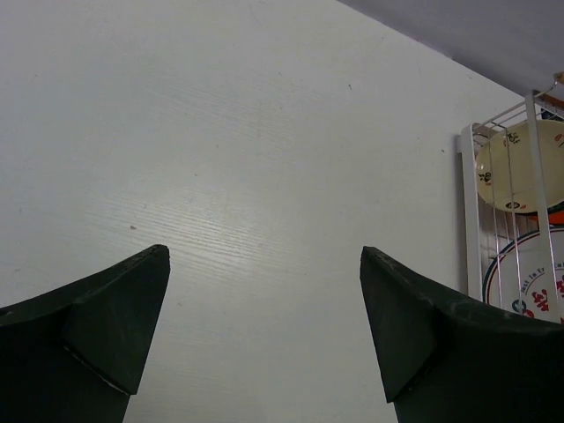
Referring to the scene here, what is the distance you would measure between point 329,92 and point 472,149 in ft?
0.864

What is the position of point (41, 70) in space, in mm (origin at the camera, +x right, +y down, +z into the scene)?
(-281, -174, 412)

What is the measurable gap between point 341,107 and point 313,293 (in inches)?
11.75

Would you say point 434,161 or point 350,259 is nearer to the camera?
point 350,259

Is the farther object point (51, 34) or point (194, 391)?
point (51, 34)

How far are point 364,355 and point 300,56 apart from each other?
1.507 ft

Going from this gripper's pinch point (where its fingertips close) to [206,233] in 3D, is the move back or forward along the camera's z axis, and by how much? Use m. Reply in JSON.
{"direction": "forward", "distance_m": 0.283}

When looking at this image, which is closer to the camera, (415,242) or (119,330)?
(119,330)

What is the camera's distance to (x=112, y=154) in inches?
16.38

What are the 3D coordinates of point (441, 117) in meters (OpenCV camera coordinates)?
(0.307, -0.179, 0.634)

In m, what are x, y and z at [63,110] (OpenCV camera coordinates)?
(-0.253, -0.124, 0.408)

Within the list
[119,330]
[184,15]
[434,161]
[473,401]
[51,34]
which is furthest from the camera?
[434,161]

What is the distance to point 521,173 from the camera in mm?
532

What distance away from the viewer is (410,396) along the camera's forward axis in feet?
0.305

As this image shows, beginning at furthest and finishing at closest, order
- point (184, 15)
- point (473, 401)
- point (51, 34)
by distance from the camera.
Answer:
point (184, 15), point (51, 34), point (473, 401)

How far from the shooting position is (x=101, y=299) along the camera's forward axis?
0.094 m

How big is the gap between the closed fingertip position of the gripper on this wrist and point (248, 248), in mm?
300

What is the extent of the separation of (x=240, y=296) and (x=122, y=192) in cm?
18.9

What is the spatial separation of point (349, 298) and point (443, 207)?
0.800ft

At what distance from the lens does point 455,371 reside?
6.9 centimetres

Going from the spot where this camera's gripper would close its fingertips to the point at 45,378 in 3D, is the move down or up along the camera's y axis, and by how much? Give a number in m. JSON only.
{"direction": "down", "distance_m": 0.018}

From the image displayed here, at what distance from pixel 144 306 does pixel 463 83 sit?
75.6 cm

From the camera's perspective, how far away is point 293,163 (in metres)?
0.500

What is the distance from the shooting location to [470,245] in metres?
0.550

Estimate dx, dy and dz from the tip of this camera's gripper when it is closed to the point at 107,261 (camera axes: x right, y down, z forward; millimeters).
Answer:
(-184, 35, 237)

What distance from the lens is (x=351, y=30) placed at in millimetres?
608

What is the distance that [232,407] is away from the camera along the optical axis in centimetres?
39.4
